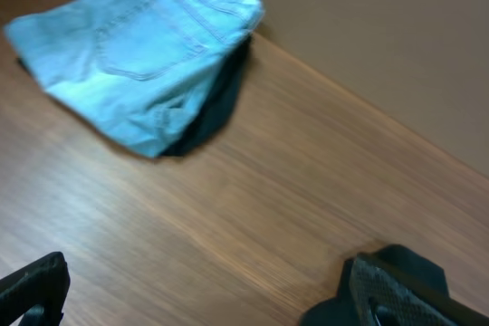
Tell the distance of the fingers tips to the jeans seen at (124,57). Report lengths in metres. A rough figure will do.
0.39 metres
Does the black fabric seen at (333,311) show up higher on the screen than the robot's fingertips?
no
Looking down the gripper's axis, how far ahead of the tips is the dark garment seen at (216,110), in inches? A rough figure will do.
13 inches
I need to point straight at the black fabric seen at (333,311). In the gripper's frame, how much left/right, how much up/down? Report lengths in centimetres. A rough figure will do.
right: 15 centimetres, then down: 24 centimetres
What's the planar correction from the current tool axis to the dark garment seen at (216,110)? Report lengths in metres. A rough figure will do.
right: 0.01 metres, then down: 0.04 metres
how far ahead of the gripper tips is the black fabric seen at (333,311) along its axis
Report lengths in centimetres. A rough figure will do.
17 centimetres
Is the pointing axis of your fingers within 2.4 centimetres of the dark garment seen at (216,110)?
no
